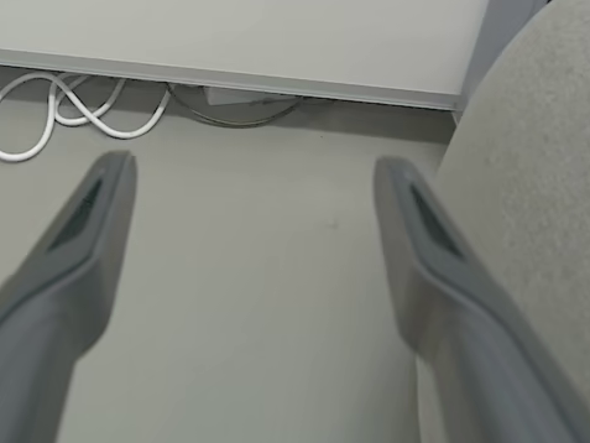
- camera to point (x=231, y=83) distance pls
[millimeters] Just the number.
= 637
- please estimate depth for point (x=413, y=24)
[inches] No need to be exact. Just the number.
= 23
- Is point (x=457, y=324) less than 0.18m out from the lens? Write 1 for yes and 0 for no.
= 1
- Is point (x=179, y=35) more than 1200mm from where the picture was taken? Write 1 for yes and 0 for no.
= 0
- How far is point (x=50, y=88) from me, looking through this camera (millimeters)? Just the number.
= 691
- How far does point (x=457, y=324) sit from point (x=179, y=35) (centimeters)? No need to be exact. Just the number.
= 58
